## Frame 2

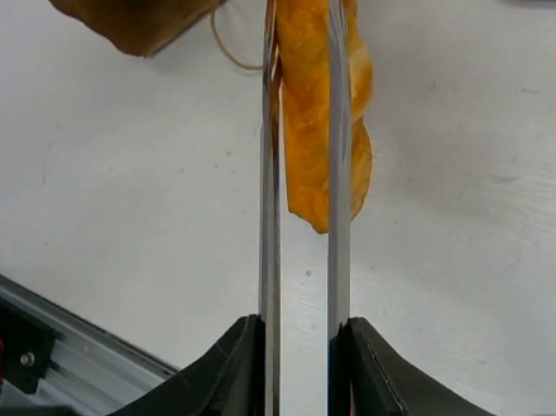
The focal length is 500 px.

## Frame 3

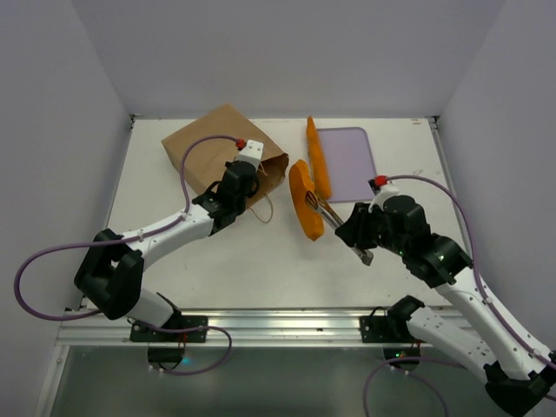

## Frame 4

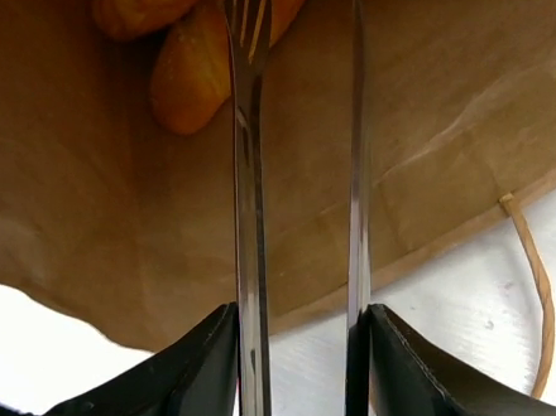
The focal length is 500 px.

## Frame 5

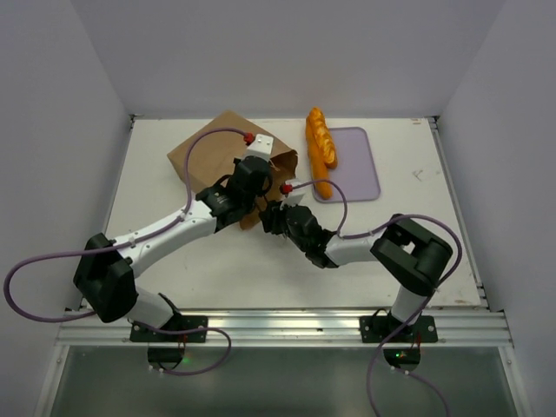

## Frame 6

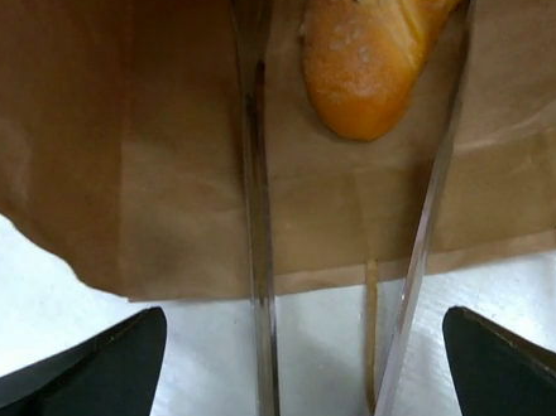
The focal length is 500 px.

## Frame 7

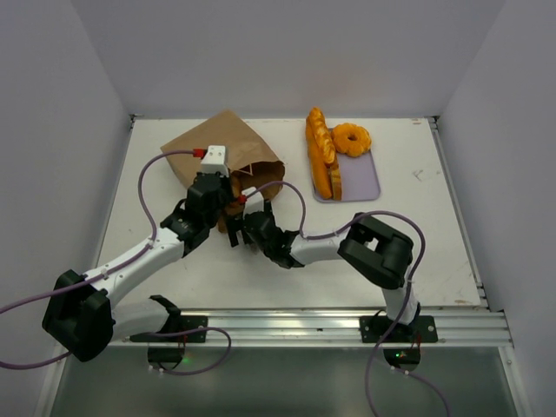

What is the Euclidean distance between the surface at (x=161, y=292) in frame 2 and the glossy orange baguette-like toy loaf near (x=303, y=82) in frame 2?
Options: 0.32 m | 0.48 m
0.32 m
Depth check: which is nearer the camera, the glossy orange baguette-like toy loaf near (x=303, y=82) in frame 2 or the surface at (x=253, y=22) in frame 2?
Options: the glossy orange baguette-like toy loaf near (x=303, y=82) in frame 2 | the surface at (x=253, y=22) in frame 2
the glossy orange baguette-like toy loaf near (x=303, y=82) in frame 2
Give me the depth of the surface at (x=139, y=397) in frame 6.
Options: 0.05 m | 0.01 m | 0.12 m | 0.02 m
0.12 m
